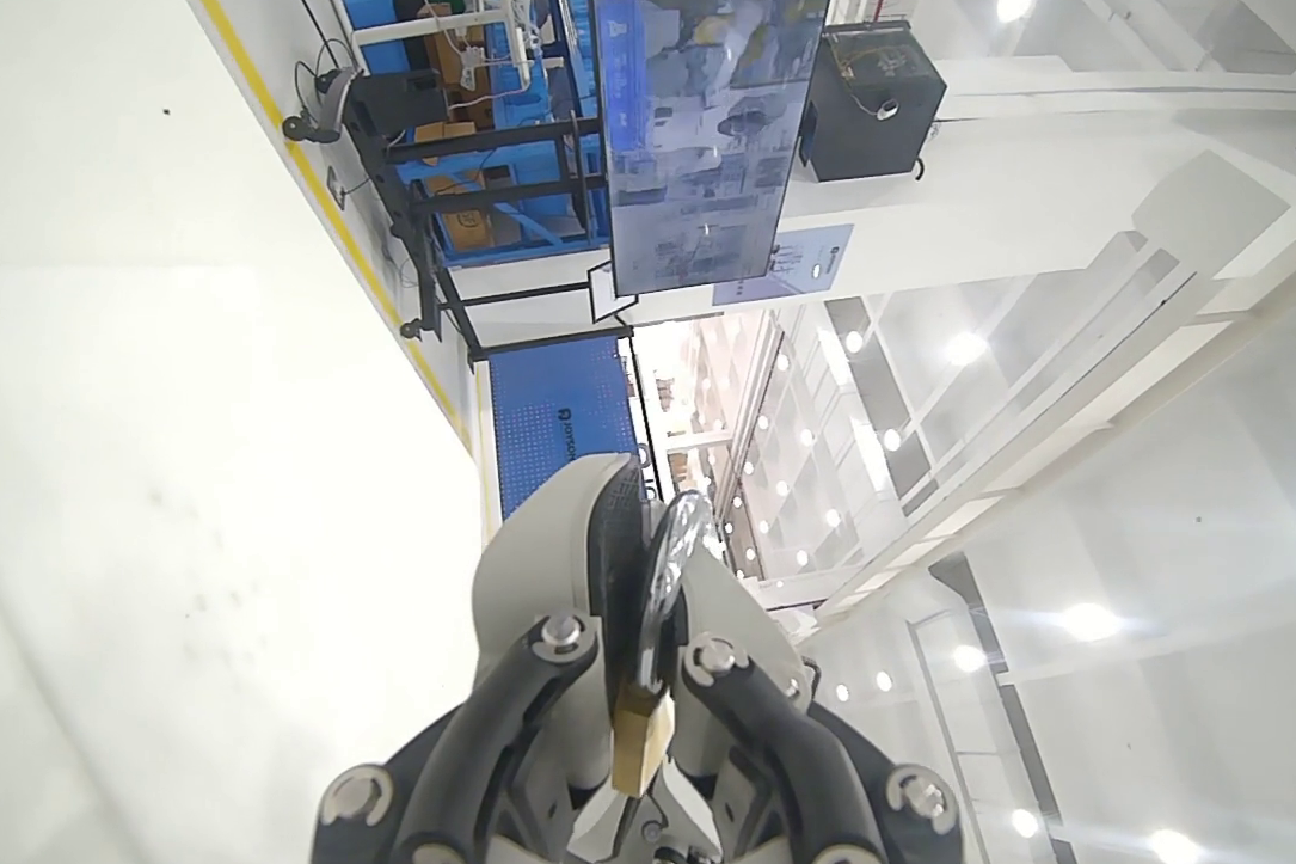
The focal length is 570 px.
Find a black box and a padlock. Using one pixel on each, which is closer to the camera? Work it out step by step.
Black box: pixel (871, 104), depth ≈ 274.4 cm
Padlock: pixel (637, 741), depth ≈ 11.4 cm
Comparison: 11.4 < 274.4
Answer: padlock
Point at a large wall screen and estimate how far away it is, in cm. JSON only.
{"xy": [700, 123], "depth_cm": 221.7}
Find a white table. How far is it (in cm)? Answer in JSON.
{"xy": [87, 602], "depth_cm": 19.6}
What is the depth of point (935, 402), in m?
4.82
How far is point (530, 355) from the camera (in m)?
3.87
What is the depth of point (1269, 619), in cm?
285.8
